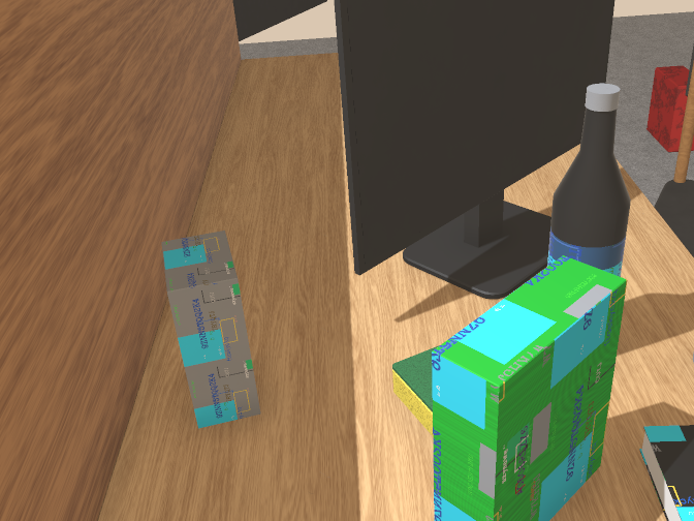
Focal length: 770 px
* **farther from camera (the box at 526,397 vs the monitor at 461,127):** The monitor
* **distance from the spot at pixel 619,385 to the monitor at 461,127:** 342mm
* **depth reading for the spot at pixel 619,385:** 812mm
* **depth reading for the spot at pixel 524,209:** 1135mm
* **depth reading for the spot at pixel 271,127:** 1508mm
